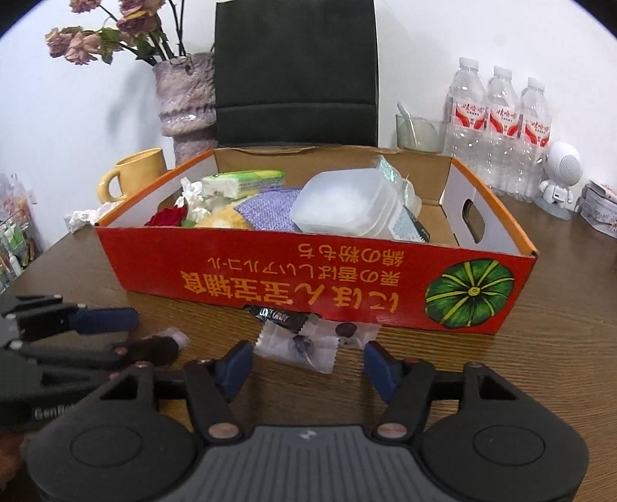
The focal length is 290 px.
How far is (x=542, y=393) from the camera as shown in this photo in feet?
0.441

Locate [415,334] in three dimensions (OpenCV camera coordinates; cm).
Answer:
(7.2, 3.9, 18.4)

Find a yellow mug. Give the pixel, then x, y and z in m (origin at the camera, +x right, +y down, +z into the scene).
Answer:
(137, 173), at (-0.288, -0.174, 0.394)

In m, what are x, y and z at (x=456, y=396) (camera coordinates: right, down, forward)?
(0.048, 0.039, 0.080)

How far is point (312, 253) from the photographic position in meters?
0.161

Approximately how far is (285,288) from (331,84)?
0.311 m

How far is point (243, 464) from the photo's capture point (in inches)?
1.78

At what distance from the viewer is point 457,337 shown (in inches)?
7.09

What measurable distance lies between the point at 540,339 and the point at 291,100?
1.365 ft

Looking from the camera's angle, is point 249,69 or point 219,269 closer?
point 219,269

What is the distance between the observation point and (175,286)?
0.208 m

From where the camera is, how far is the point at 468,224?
25.0 centimetres

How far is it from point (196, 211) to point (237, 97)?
0.843ft

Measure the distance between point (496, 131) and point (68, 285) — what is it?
2.070ft

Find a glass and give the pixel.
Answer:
(418, 133)

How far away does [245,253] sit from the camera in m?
0.171

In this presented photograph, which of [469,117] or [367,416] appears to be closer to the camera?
[367,416]

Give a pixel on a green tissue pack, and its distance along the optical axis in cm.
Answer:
(242, 183), 22.1 cm

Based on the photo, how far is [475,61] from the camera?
0.958ft

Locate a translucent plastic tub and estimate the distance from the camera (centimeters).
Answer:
[343,203], 16.1 centimeters

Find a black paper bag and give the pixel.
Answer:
(294,73)

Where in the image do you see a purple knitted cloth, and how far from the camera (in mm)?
(266,208), 198 mm
